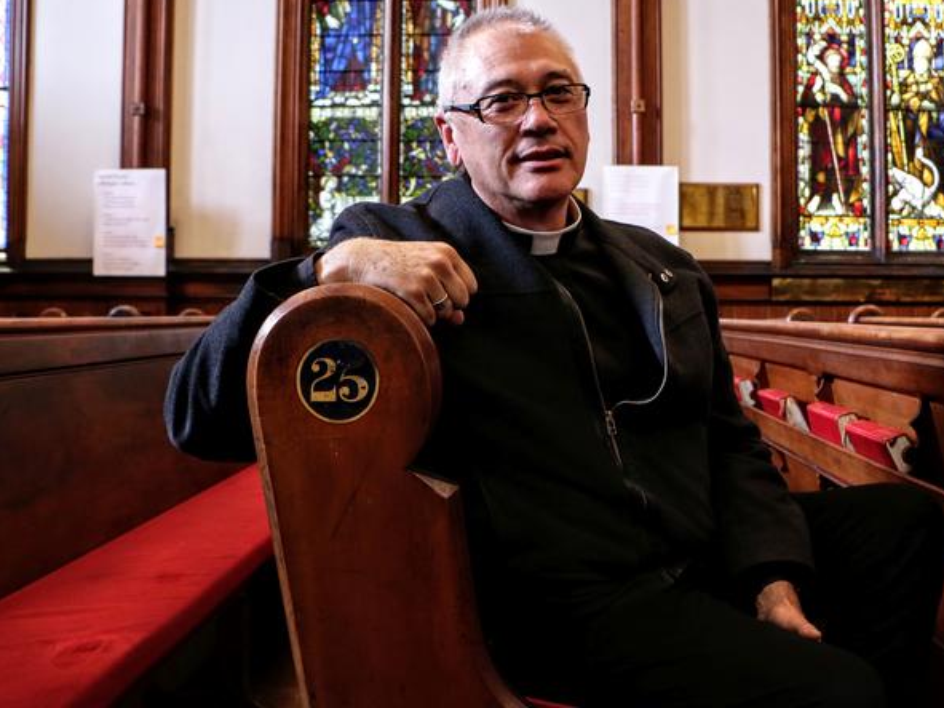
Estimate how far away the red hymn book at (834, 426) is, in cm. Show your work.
Edges: (806, 405), (849, 422)
Real span ~ 10.7 cm
Span in pixels = sqrt((849 - 806)**2 + (422 - 405)**2) = 46 px
Focal length ~ 770 px
Distance from the camera = focal length * real span / span in pixels = 770 * 10.7 / 46 = 179.1 cm
